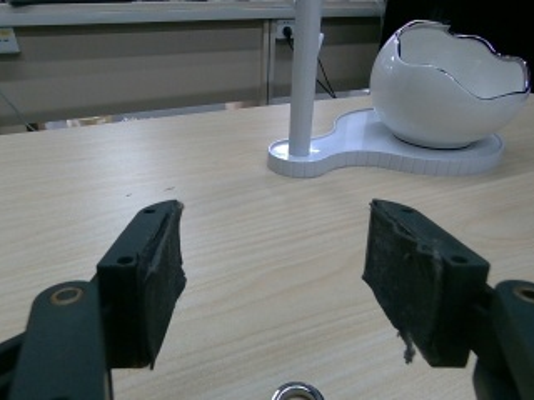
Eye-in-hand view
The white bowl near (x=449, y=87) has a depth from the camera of 12 inches.
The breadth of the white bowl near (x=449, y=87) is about 5 inches.
